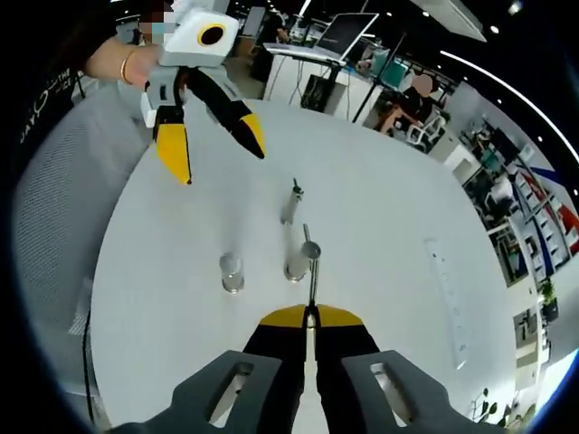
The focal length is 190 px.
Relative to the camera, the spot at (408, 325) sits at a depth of 9.0 in.
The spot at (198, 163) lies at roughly 10.8 in from the camera.
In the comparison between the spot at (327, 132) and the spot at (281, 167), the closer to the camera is the spot at (281, 167).
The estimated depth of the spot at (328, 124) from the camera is 19.4 in.
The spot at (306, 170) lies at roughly 13.5 in from the camera.
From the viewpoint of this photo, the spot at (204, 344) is 5.8 in away.
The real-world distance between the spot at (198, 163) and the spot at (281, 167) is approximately 5.7 in.
